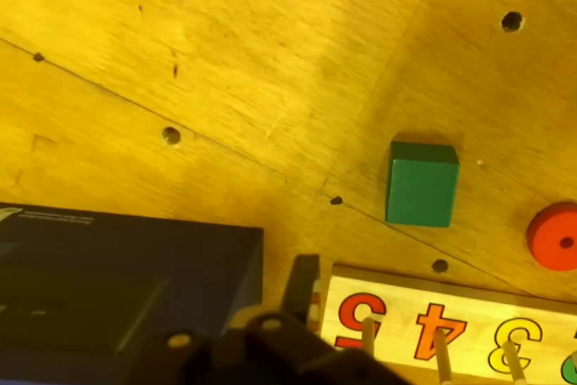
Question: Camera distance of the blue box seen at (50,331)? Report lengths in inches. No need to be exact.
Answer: 8 in

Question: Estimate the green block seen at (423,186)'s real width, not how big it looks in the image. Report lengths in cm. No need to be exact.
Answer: 3 cm

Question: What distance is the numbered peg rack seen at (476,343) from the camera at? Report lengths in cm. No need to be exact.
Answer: 29 cm

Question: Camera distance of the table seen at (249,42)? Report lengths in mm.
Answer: 240 mm

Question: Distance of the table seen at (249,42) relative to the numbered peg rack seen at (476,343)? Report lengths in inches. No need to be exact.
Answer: 8 in

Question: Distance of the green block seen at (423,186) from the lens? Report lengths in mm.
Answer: 240 mm

